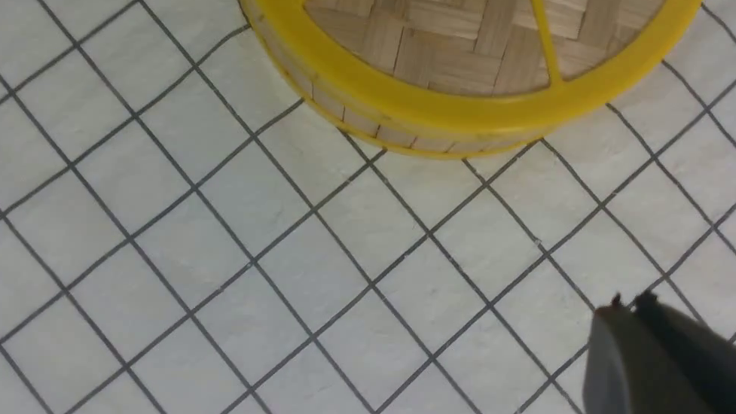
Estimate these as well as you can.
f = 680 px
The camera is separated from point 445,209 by 36.5 centimeters.
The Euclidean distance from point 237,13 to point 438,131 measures 14.0 centimeters.
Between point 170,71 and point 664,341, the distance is 30.7 centimeters.
